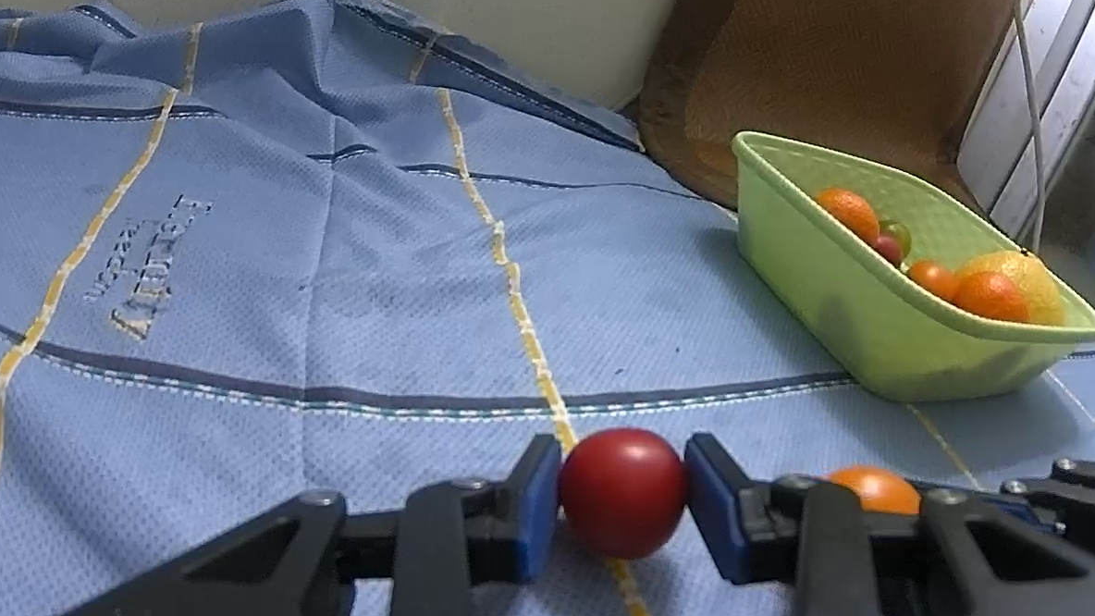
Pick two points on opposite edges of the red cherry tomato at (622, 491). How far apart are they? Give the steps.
Real size ~ 2.9 cm
Edges: (622, 428), (622, 558)
Size in the image = 558 - 428 = 130 px
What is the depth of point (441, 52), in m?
0.387
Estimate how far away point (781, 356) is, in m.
0.269
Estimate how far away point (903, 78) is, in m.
0.549
